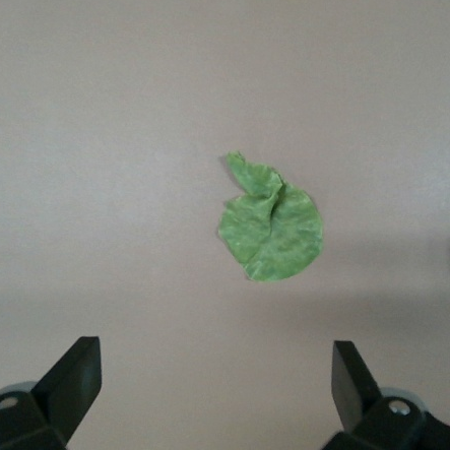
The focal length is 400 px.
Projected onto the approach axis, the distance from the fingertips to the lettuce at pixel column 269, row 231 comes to 26.4cm.
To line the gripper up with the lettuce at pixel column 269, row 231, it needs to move 4.0cm right.
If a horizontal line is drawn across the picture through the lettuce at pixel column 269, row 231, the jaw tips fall below it.
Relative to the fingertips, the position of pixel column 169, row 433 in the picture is lower.
